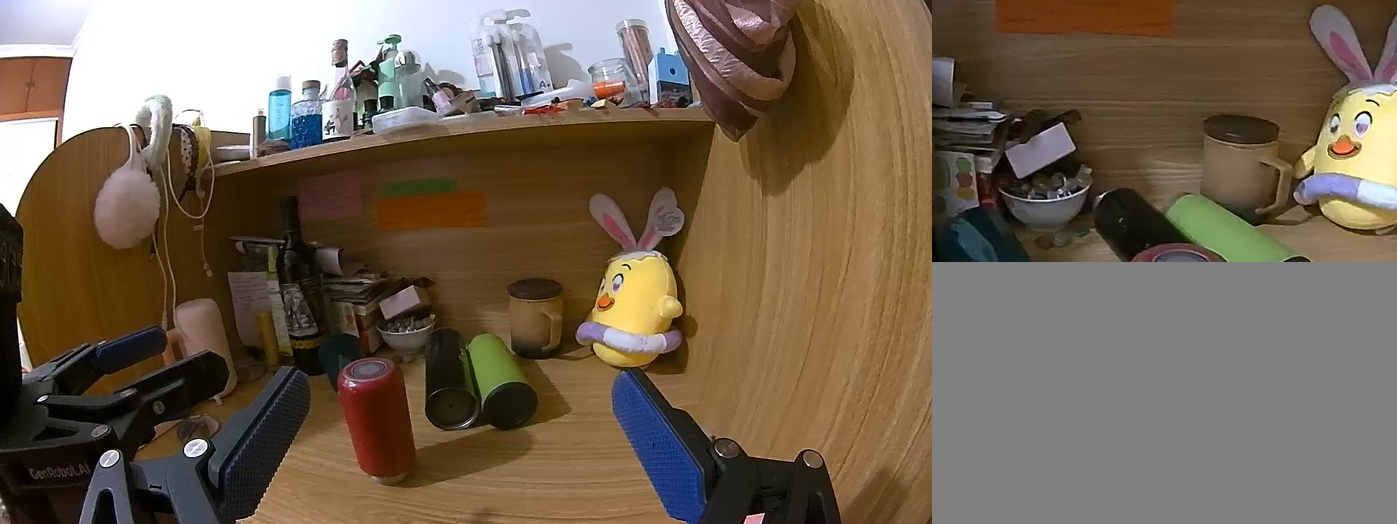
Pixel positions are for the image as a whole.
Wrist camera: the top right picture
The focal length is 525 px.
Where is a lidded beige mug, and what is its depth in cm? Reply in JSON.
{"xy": [1242, 161], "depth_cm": 59.2}
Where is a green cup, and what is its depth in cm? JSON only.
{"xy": [1245, 256], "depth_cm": 44.7}
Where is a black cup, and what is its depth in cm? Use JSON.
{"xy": [1139, 226], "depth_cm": 48.2}
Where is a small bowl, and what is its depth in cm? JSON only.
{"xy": [1046, 210], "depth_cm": 53.4}
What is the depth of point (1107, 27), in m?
0.60
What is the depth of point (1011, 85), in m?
0.59
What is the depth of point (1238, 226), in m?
0.49
